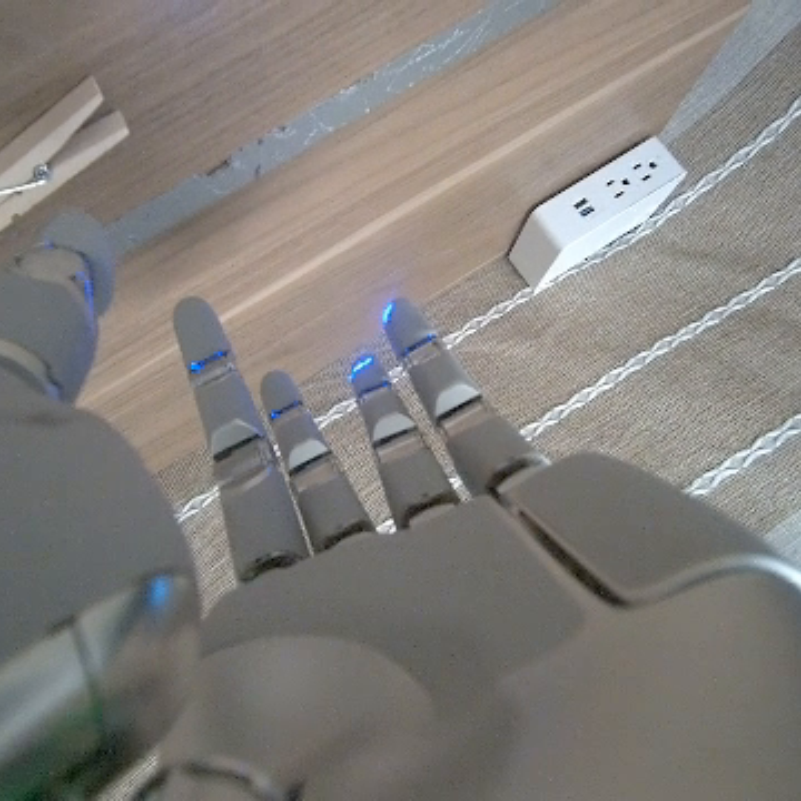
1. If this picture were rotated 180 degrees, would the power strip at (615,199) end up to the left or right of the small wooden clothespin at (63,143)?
left
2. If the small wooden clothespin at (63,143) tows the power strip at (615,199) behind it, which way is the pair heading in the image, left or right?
left
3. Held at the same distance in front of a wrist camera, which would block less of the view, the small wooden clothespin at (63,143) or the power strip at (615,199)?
the small wooden clothespin
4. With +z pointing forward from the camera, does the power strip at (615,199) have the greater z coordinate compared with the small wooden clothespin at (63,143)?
yes
